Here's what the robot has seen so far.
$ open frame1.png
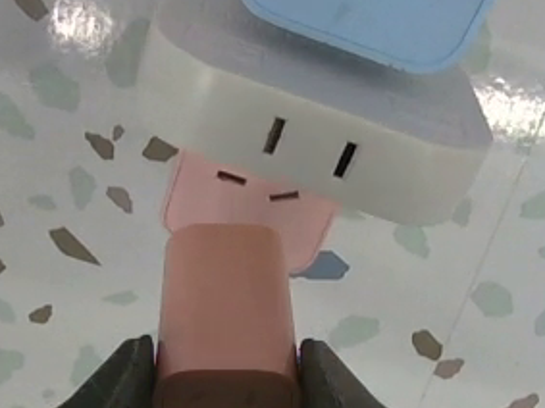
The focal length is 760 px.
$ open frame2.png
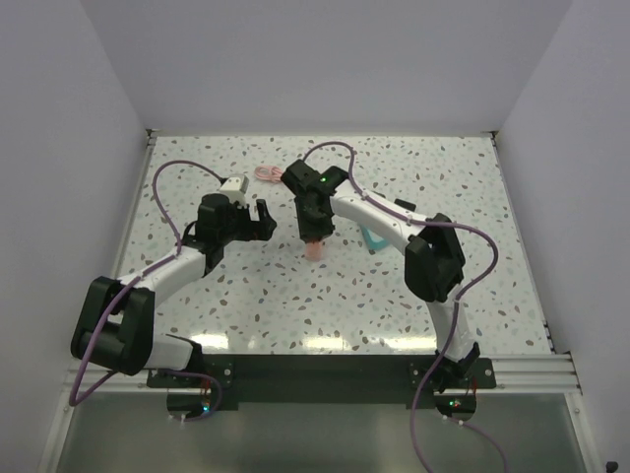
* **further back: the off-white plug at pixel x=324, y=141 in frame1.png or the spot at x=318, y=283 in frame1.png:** The spot at x=318, y=283 in frame1.png
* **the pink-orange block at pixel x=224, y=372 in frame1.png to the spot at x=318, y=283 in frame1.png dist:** 115 mm
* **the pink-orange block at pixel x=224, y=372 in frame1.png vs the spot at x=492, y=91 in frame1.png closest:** The pink-orange block at pixel x=224, y=372 in frame1.png
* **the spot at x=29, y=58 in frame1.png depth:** 211 mm
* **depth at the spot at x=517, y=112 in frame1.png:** 214 mm
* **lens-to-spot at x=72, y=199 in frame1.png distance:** 232 mm
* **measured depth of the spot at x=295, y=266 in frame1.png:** 207 mm
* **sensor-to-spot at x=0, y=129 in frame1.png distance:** 221 mm
